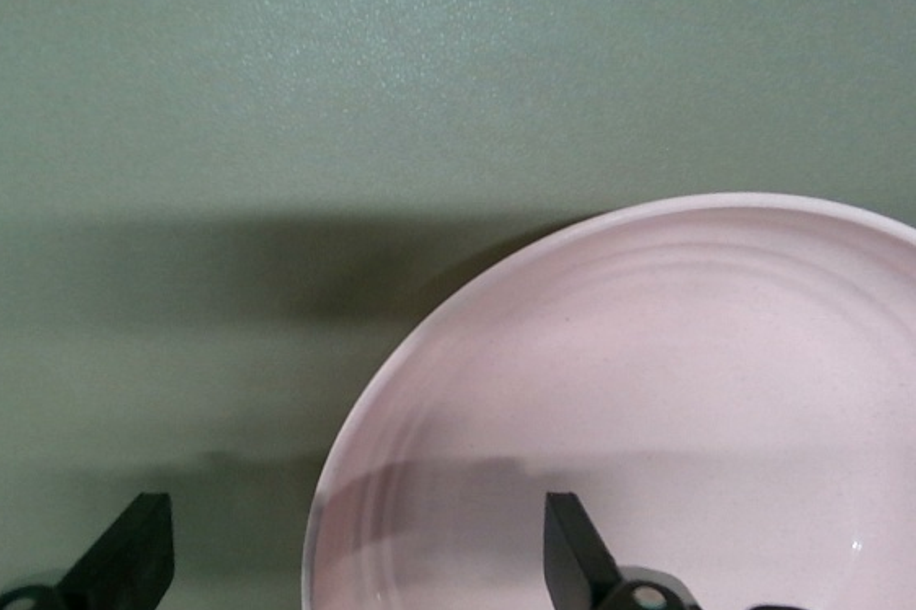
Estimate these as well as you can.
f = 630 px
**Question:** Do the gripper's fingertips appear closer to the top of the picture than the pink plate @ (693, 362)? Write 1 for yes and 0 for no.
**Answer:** 0

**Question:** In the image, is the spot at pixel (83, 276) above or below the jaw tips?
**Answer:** above

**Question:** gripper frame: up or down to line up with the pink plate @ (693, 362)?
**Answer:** up

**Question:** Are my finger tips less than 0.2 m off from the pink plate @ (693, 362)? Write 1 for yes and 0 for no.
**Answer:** 1

